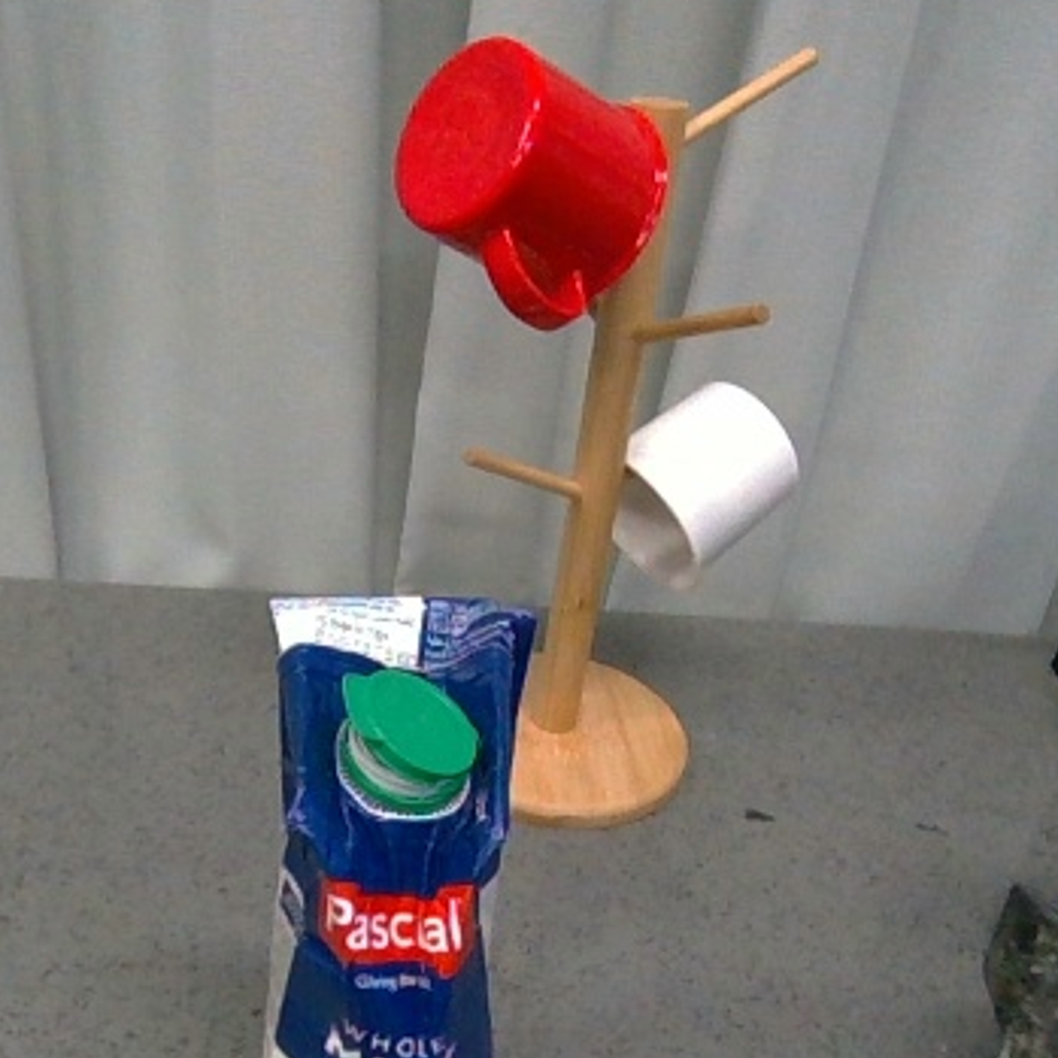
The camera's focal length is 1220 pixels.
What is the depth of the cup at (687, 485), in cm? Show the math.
True size ≈ 9.0 cm
Edge pixels: (623, 546), (769, 410)
Size in the image = √((769 − 623)² + (546 − 410)²) = 200 px
Distance = focal length × true size / size in the image = 1220 × 9.0 / 200 = 54.9 cm
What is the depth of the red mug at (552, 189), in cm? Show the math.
True size ≈ 9.1 cm
Edge pixels: (433, 79), (631, 263)
Size in the image = √((631 − 433)² + (263 − 79)²) = 270 px
Distance = focal length × true size / size in the image = 1220 × 9.1 / 270 = 41.1 cm
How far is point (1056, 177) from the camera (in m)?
0.575
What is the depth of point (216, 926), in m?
0.485
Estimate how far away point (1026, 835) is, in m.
0.562
